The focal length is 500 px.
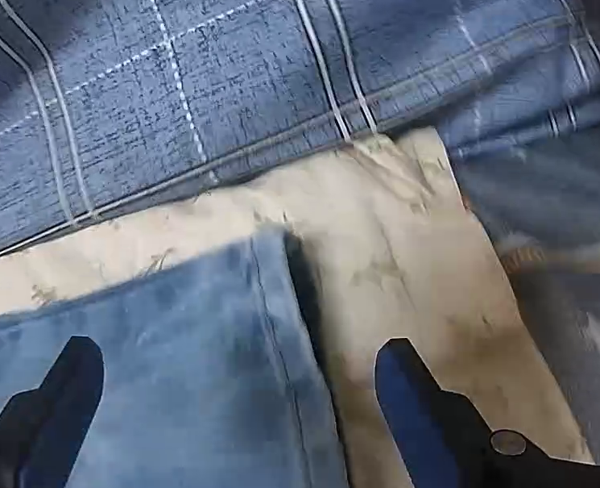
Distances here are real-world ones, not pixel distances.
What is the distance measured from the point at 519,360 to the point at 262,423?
11.0 cm

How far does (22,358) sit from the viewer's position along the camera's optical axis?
0.21 m

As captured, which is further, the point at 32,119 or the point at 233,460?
the point at 32,119

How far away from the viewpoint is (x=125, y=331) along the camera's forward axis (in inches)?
8.59

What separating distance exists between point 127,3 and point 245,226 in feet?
0.43

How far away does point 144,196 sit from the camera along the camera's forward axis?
9.94 inches

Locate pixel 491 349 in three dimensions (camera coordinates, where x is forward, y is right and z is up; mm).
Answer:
(192, 80, -44)

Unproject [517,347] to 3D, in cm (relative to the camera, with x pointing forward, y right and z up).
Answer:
(19.6, 9.4, -4.5)

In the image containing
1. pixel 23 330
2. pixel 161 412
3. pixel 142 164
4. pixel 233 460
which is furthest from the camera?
pixel 142 164

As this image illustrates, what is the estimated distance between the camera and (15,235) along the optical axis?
26.3cm

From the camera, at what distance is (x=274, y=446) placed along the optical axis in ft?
0.53

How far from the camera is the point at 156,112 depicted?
0.24 meters

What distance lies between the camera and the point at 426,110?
0.25m

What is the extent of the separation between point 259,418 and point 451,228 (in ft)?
0.37

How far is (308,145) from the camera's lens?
0.25m

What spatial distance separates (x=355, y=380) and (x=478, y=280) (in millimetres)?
64

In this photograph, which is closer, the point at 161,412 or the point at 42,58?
the point at 161,412

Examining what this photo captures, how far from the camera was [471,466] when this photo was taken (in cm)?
7.3

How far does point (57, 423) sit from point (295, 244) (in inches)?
6.05

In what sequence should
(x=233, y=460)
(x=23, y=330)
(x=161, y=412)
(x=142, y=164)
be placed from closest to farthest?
(x=233, y=460) < (x=161, y=412) < (x=23, y=330) < (x=142, y=164)

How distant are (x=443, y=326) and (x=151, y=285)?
0.13 metres

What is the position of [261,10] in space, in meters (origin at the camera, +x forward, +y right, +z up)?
(0.223, -0.017, 0.113)

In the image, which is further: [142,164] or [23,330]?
[142,164]
